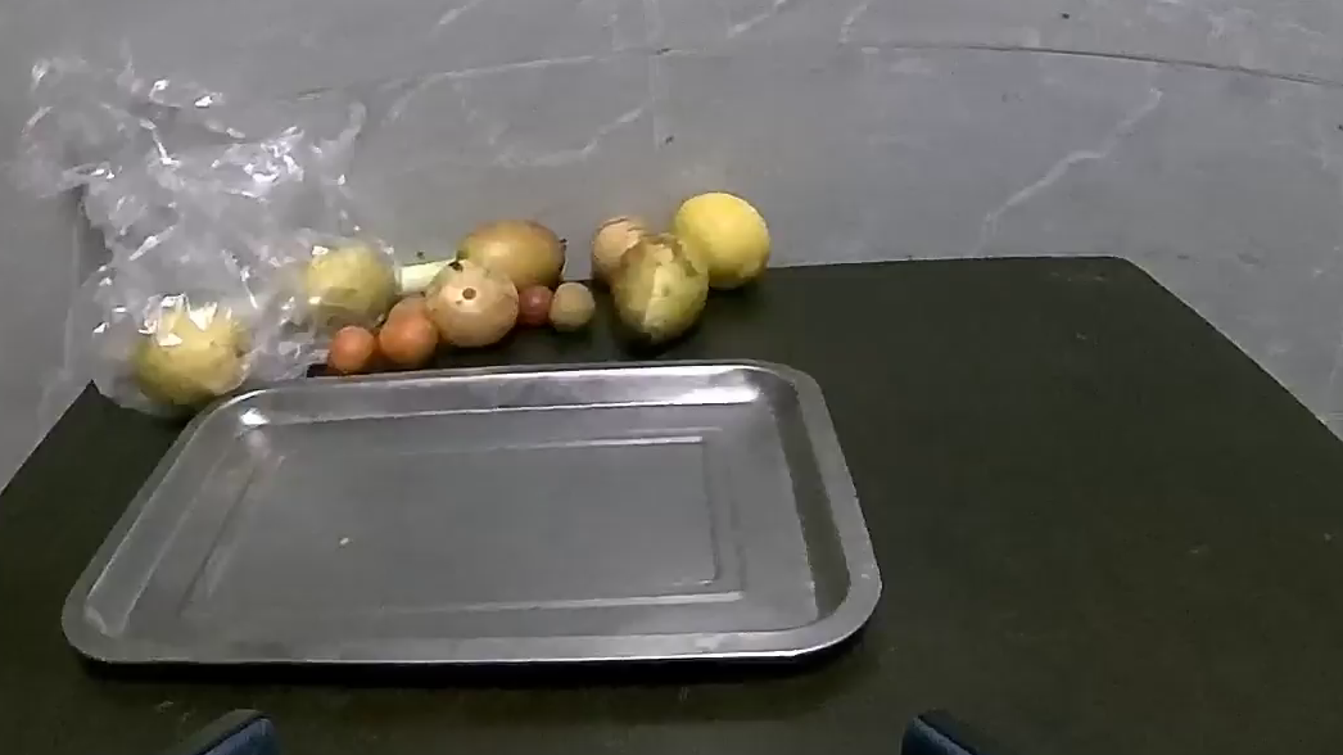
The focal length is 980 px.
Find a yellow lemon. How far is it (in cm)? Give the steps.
Pixel: (722, 236)
Edges: (695, 196), (757, 279)
Size in the image = √((757 - 695)² + (279 - 196)²) = 104 px
Physical size ≈ 6.4 cm
Depth = focal length · physical size / size in the image = 980 · 6.4 / 104 = 60.3 cm
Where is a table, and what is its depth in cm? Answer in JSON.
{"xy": [1158, 529], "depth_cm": 36.2}
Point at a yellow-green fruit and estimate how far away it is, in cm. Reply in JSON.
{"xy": [191, 358], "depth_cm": 47.4}
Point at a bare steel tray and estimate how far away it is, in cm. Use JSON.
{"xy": [452, 645], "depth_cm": 32.3}
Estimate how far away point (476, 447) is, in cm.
44.8
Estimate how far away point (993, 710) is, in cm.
29.4
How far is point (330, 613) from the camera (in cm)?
35.5
